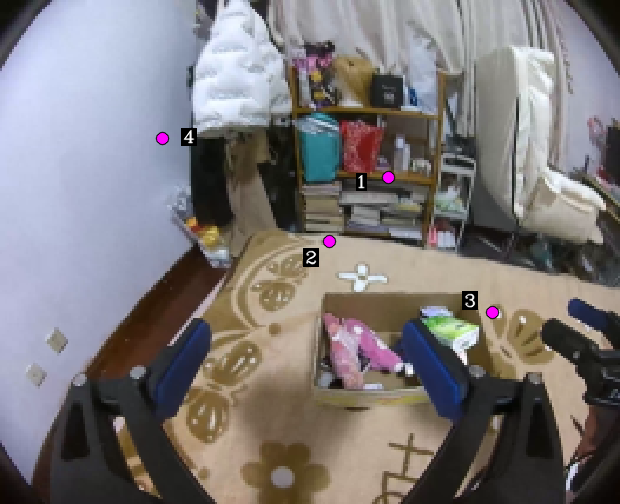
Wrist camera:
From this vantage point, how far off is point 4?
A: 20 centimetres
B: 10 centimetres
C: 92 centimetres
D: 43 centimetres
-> C: 92 centimetres
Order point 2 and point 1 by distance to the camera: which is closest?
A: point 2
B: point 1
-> A: point 2
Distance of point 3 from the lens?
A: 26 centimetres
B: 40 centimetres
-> B: 40 centimetres
